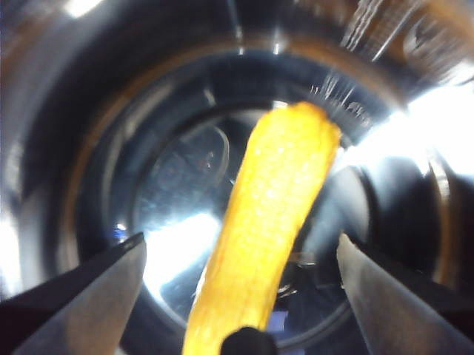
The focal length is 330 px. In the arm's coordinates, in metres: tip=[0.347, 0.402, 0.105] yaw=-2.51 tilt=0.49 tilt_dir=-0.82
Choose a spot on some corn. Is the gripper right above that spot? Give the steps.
Corn: pixel (271, 222)
Spot straight below the gripper: (242, 240)
Offset right in the picture ≈ 0.012 m
Offset up in the picture ≈ 0.008 m
Picture right, in the arm's axes = (cos(yaw), sin(yaw)) = (cos(-2.51), sin(-2.51)) = (-0.807, -0.590)
Picture up, in the arm's axes = (-sin(yaw), cos(yaw)) = (0.590, -0.807)
Move = offset right · picture right + offset up · picture up = 0.012 · (-0.807, -0.590) + 0.008 · (0.590, -0.807) = (-0.005, -0.014) m
New position = tip + move = (0.347, 0.402) + (-0.005, -0.014) = (0.342, 0.388) m
Length of the move = √((-0.005)² + (-0.014)²) = 0.015 m
Lined up (within 0.02 m)? 0.015 < 0.02, so yes
